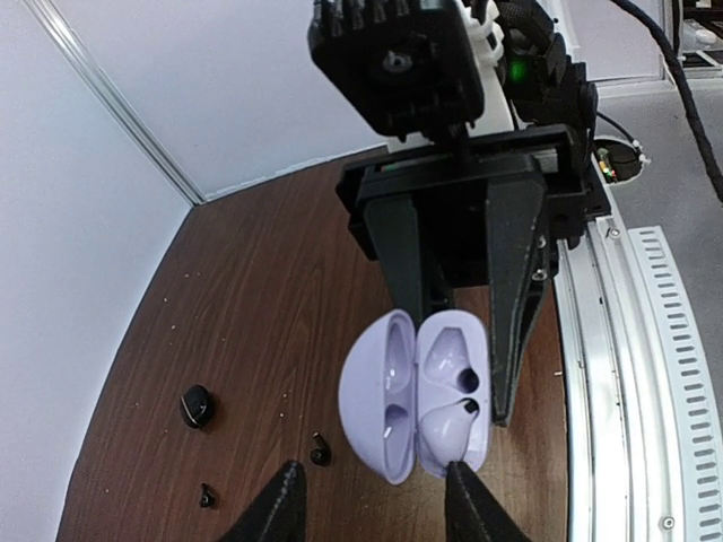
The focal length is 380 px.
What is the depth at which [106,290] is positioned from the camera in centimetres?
61.1

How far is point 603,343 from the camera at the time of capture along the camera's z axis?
0.282 metres

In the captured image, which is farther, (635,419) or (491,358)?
(635,419)

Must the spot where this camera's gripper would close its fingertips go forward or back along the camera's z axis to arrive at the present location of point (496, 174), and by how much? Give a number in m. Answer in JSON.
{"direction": "forward", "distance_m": 0.029}

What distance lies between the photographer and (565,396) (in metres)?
0.275

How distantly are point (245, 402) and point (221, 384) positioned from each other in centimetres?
5.2

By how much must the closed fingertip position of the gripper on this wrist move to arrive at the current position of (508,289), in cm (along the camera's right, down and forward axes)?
(4.1, -5.1, 1.8)

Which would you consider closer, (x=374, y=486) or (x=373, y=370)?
(x=373, y=370)

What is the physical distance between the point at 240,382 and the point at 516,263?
39.4 cm

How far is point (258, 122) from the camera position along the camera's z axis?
0.677 m

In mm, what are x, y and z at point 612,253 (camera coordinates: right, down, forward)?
(238, -29, 323)

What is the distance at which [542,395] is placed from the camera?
0.282 metres

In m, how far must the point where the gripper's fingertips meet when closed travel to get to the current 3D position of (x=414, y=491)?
0.222

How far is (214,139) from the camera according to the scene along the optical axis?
0.722 metres

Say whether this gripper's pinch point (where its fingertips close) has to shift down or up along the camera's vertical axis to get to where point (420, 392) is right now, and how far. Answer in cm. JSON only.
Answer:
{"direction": "up", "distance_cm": 2.2}

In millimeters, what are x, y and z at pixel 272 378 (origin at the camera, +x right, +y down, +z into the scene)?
(-110, 108, 409)

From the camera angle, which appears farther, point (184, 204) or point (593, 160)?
point (184, 204)

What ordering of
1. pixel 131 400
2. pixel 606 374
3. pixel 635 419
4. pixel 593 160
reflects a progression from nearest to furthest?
1. pixel 635 419
2. pixel 606 374
3. pixel 593 160
4. pixel 131 400

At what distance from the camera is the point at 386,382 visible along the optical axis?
0.315 ft

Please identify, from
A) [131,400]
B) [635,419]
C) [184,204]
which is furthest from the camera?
[184,204]

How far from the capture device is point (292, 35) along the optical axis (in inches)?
20.66

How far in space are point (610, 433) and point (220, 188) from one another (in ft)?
2.886

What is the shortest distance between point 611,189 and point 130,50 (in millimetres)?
846

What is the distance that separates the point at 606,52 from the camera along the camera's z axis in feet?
1.492

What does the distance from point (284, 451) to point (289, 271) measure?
244mm

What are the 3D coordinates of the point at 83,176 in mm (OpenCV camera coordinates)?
(-564, -207, 579)

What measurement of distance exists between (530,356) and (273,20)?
0.605 meters
